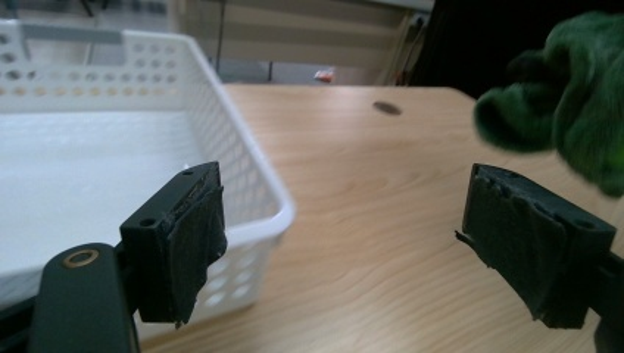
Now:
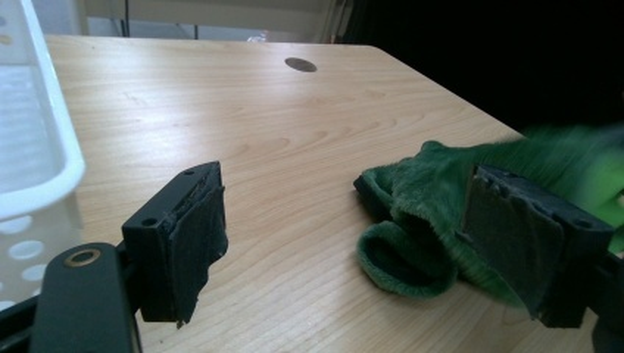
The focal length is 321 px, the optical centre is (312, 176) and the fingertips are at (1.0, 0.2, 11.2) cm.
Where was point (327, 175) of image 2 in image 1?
[424, 214]
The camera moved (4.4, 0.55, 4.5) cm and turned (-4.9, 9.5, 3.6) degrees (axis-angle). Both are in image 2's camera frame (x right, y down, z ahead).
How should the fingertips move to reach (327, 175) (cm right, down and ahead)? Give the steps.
In image 1: (424, 214)
Lens distortion: small
With the camera's turn undone = (424, 214) rotated by (4.9, -9.5, -3.6) degrees = (368, 180)
Parallax in x = 368 - 327 = 41 px
Pixels from centre = 368 - 312 = 56 px
Depth = (focal length * move right - pixels from centre * move ahead) / parallax = (321 * 4.4 - 56 * 4.5) / 41 = (1412.4 - 252) / 41 = 1160.4 / 41 = 28.3 cm
Right of the camera = (x - centre x) * depth / focal length = (327 - 312) * 28.3 / 321 = 1.3 cm
Down from the camera = (y - centre y) * depth / focal length = (175 - 176) * 28.3 / 321 = -0.1 cm
Offset = (right, down, depth) - fingertips = (1.3, -0.1, 28.3) - (1.0, 0.2, 11.2) = (0.3, -0.3, 17.1) cm
Between the fingers? no
